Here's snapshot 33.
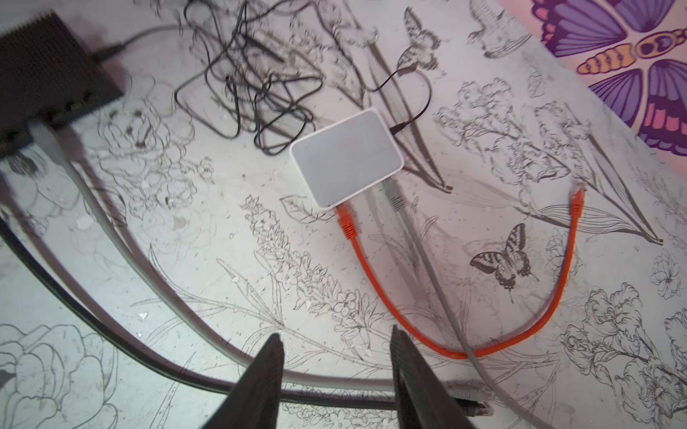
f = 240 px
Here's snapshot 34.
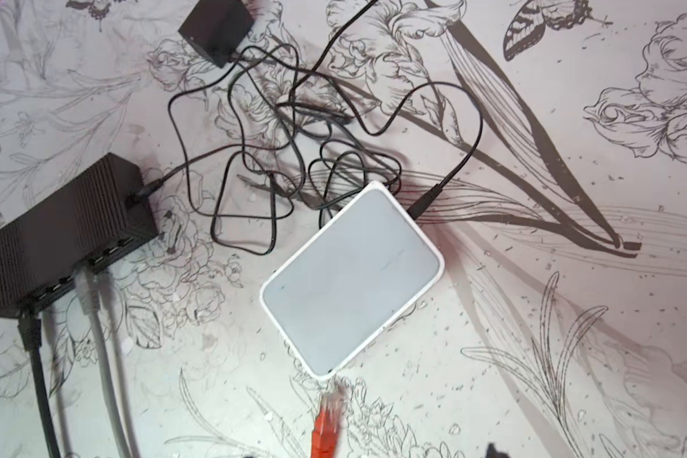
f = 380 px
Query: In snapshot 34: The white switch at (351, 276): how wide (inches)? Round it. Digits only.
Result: 3
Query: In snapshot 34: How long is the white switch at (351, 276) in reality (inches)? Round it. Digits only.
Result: 4
